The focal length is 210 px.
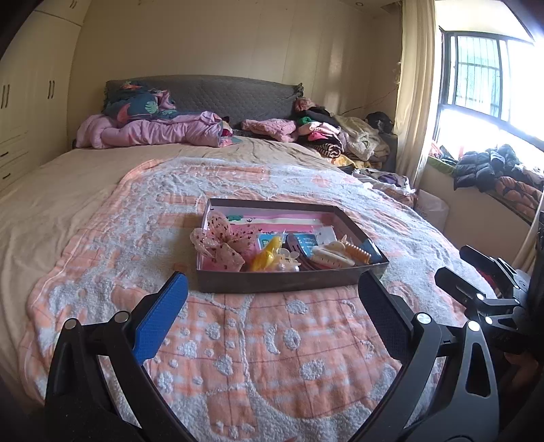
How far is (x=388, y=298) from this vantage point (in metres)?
0.076

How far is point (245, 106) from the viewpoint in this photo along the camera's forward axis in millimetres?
1889

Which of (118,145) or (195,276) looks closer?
(195,276)

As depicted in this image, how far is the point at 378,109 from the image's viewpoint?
196.5 cm

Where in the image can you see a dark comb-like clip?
[296,247]

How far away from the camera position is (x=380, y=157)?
1.749m

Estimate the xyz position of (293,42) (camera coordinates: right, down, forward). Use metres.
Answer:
(0.254, -2.028, 1.806)

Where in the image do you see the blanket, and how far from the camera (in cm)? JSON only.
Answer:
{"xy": [238, 357], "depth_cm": 18.2}

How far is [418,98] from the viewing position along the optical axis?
1.320 meters

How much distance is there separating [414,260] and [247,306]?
369 millimetres

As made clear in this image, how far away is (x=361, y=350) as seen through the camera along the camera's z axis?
203 mm

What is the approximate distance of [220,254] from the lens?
0.270 meters

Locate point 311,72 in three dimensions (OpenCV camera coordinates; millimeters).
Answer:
(477, -1715, 2033)

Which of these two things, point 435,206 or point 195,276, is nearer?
point 195,276

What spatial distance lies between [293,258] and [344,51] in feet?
9.398

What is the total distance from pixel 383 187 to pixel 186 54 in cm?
232.6

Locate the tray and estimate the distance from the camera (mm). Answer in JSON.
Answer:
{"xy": [289, 282], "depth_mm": 269}

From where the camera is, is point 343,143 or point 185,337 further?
point 343,143

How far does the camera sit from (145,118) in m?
1.110

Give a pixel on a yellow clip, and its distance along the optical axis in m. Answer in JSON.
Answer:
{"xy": [267, 257], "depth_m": 0.280}

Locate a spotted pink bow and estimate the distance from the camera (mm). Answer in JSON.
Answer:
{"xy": [218, 243], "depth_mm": 284}

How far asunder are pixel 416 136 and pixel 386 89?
76.5 centimetres
